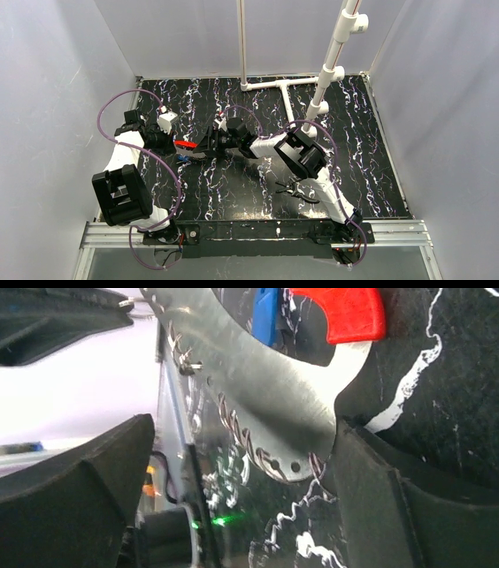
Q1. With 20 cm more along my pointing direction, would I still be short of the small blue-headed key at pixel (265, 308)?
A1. No

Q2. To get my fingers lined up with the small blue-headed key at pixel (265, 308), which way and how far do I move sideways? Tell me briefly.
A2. Around 1.2 cm right.

